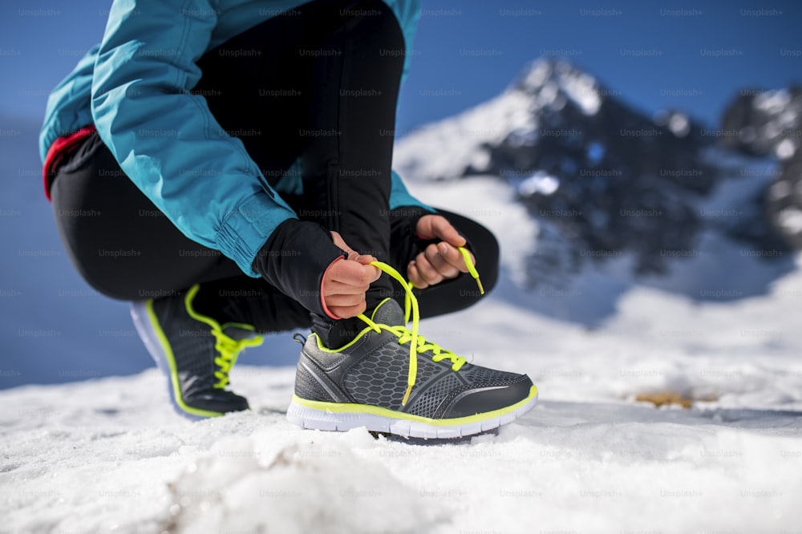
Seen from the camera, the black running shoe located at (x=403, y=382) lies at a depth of 24.4 in.
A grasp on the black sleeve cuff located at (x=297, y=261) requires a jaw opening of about 3.5 in.
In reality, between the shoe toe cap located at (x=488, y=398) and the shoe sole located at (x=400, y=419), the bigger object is the shoe sole.
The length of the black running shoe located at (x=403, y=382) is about 10.4 in.
